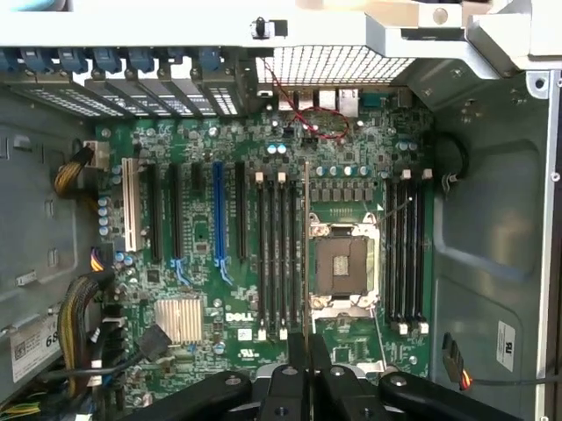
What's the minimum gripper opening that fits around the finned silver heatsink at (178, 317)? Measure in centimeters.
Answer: 4.4 cm
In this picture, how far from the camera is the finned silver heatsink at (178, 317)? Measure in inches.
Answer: 13.1 in or so.
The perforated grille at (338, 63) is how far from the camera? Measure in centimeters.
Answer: I'd say 24.5 cm.
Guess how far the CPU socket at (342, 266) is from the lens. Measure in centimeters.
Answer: The CPU socket at (342, 266) sits about 33.9 cm away.
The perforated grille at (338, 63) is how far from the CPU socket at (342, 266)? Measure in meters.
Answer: Close to 0.185 m.
